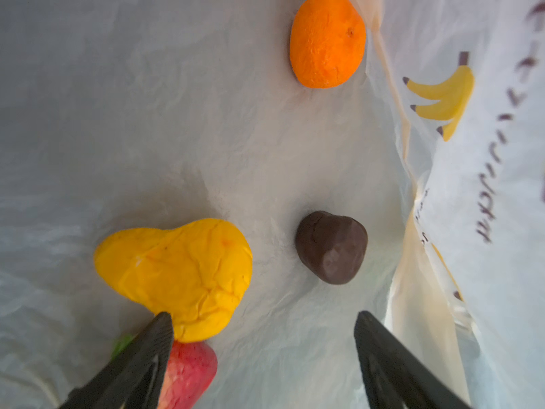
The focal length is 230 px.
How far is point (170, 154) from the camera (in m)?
0.142
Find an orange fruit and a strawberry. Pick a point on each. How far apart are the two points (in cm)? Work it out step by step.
Orange fruit: at (327, 43), depth ≈ 14.8 cm
Strawberry: at (187, 375), depth ≈ 13.3 cm
Gap across the image ≈ 20.8 cm
Depth gap = 14.8 - 13.3 = 1.5 cm
Total distance = √(gap across the image² + depth gap²) = √(20.8² + 1.5²) = 20.9 cm
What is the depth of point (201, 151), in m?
0.152
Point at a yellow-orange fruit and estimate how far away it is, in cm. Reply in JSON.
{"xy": [173, 276], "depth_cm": 11.1}
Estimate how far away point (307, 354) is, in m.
0.245
